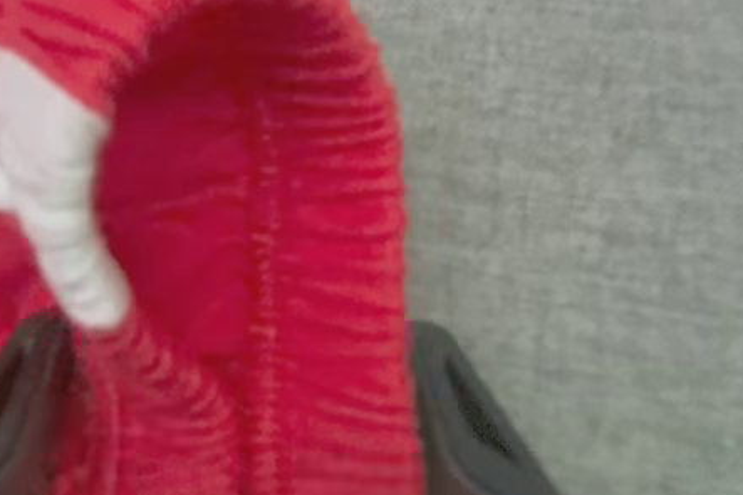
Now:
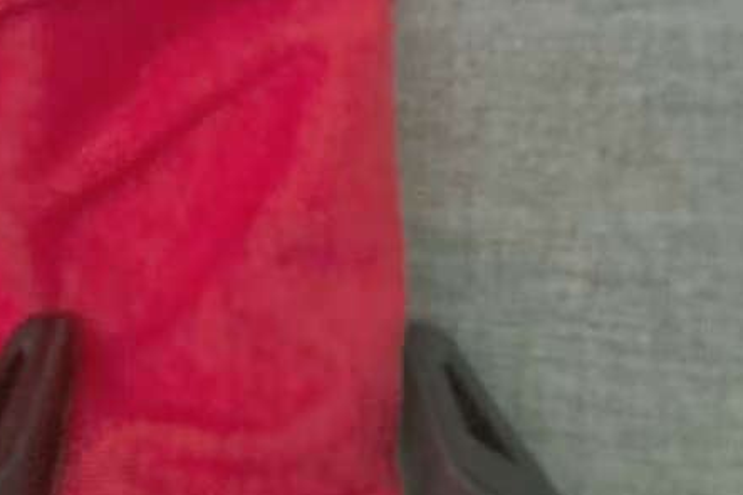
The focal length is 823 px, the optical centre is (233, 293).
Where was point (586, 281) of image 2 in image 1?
[598, 240]
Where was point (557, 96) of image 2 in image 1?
[574, 91]
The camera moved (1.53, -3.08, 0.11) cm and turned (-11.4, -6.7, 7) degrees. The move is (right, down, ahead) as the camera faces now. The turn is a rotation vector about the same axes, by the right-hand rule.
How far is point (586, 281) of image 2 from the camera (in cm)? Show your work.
In image 1: (598, 240)
Lens distortion: small
Without the rotation = (598, 240) rotated by (11.4, 6.7, -7) degrees = (717, 7)
Disparity in y = 7 − 281 = -274 px
Pixels from centre = 7 − 293 = -286 px
Depth = (focal length × move down − pixels from centre × move ahead) / disparity = (823 × (-3.08) − (-286) × 0.11) / (-274) = (-2534.84 − (-31.46)) / (-274) = -2503.38 / (-274) = 9.1 cm
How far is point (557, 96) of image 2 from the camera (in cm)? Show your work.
In image 1: (574, 91)
Lens distortion: small
Without the rotation = (574, 91) rotated by (11.4, 6.7, -7) degrees = (684, -166)
Disparity in y = -166 − 96 = -262 px
Pixels from centre = -166 − 293 = -459 px
Depth = (focal length × move down − pixels from centre × move ahead) / disparity = (823 × (-3.08) − (-459) × 0.11) / (-262) = (-2534.84 − (-50.49)) / (-262) = -2484.35 / (-262) = 9.5 cm
